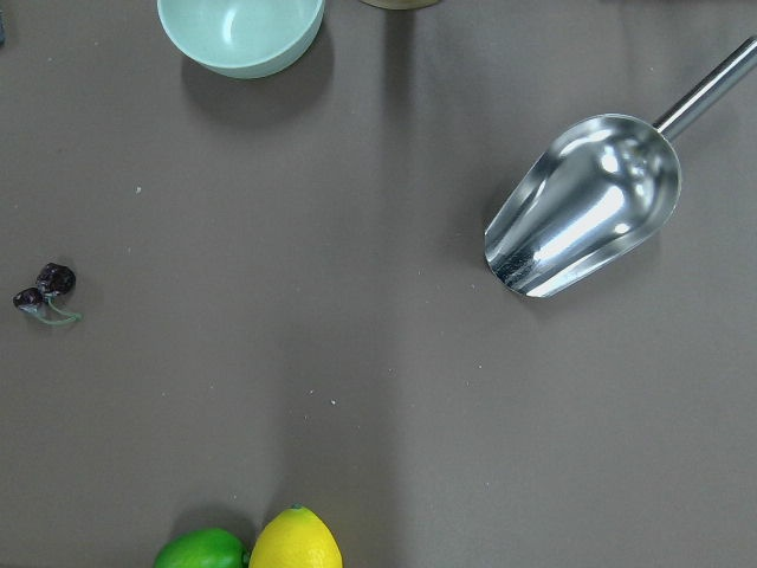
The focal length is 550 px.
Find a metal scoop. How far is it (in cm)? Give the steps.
Location: (603, 188)
Edge pixels: (601, 114), (664, 221)
Size in the image = sqrt((664 - 601)^2 + (221 - 114)^2) = 124 px
Physical size: about 9.1 cm
Distance = focal length * physical size / size in the image = 550 * 9.1 / 124 = 40.4 cm
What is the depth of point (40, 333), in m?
0.466
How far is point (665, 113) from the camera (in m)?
0.399
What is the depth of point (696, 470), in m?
0.402
